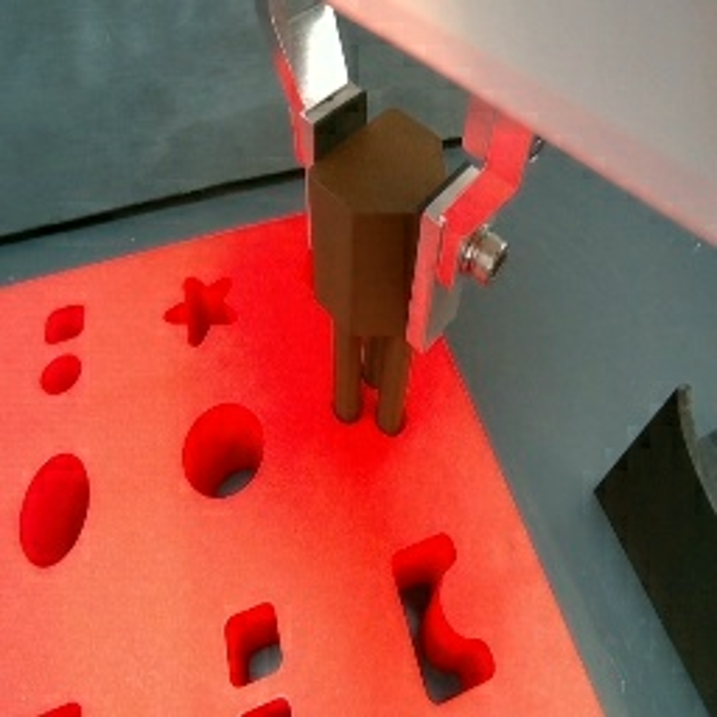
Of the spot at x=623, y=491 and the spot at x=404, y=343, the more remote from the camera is the spot at x=623, y=491.
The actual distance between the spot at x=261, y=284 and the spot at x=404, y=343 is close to 4.2 inches.
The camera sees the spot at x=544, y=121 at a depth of 2.7 inches.
